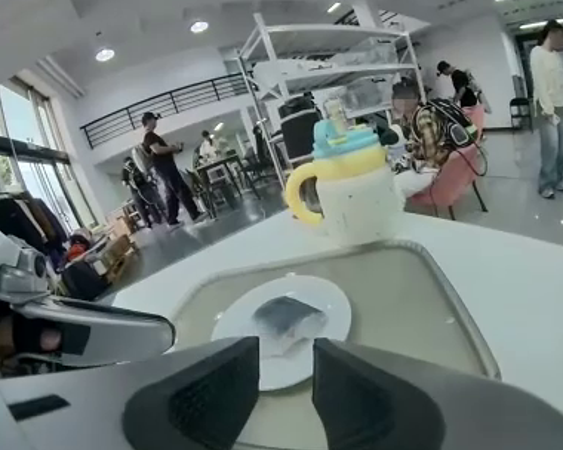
Prompt: How far away does pixel (194, 187) sit from the point where this was shot?
[A] 705.3 centimetres
[B] 328.6 centimetres
Response: [B] 328.6 centimetres

Prompt: Who's farther from the camera here, the plate near (237, 314) or pixel (368, 219)?
[A] pixel (368, 219)
[B] the plate near (237, 314)
Response: [A] pixel (368, 219)

Prompt: Give me the depth of pixel (442, 117).
[A] 56.4 centimetres
[B] 119.6 centimetres
Response: [B] 119.6 centimetres

Prompt: need distance pixel (310, 39) to the plate near (237, 314)
[A] 137.9 centimetres
[B] 408.1 centimetres
[C] 237.3 centimetres
Response: [C] 237.3 centimetres

Prompt: What's the distance to pixel (417, 286) from the camera position?
[A] 38.2 centimetres
[B] 11.2 centimetres
[C] 20.7 centimetres
[D] 6.1 centimetres
Response: [C] 20.7 centimetres

